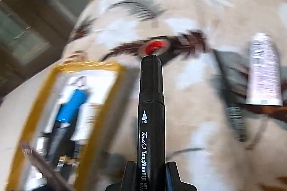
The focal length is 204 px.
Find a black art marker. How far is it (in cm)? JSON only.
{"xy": [151, 155], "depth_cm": 11.4}
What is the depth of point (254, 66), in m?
0.22
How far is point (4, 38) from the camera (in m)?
1.35
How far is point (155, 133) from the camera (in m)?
0.12
